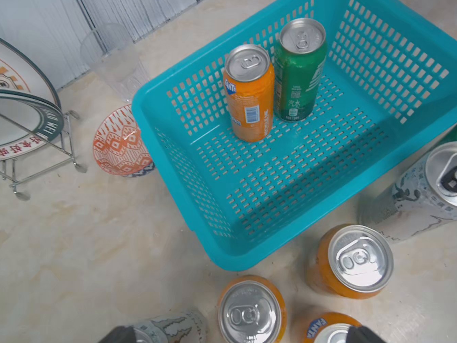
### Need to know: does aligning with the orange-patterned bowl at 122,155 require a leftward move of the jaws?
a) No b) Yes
b

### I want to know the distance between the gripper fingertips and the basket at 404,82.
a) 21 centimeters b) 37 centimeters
b

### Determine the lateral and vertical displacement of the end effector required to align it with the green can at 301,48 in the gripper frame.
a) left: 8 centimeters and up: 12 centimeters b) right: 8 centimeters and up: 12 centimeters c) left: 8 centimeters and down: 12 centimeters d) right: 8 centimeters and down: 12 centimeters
b

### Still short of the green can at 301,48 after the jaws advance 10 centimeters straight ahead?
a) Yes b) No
a

